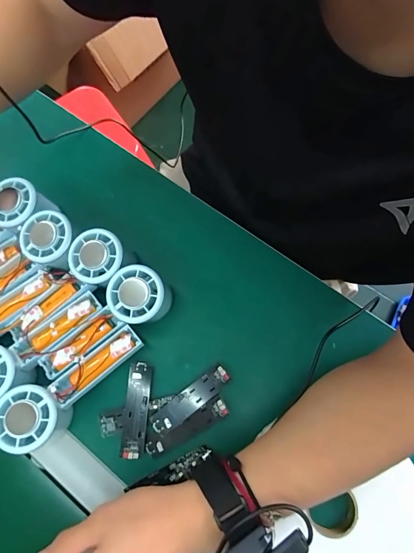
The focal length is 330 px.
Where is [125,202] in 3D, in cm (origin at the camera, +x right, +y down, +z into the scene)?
(-10.3, -9.4, 42.5)

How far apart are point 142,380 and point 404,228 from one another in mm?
283

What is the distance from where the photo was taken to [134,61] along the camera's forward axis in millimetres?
1021

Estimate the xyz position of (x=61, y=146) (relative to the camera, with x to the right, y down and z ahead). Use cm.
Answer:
(-19.6, -17.5, 45.1)

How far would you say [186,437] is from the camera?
34.7 centimetres

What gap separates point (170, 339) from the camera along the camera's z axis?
378 mm

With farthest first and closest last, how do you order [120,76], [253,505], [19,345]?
1. [120,76]
2. [19,345]
3. [253,505]

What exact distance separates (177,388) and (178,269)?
137 millimetres

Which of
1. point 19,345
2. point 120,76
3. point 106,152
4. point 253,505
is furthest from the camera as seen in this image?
point 120,76

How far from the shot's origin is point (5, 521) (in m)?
0.818

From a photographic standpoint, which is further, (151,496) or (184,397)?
(184,397)

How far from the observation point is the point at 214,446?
1.111 feet

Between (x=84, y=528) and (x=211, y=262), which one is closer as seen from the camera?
(x=84, y=528)

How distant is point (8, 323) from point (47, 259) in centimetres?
8.1

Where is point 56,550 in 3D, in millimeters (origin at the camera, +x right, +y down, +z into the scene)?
(-118, 214, 261)

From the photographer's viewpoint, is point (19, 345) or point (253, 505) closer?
point (253, 505)

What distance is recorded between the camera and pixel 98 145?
44.6 cm

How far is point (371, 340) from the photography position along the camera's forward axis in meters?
0.335

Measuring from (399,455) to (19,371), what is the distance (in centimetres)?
35.4

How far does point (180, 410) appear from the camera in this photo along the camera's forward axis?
1.143 ft

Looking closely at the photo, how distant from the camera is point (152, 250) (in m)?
0.409

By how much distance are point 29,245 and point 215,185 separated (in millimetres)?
230

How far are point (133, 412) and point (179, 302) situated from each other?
0.419 feet
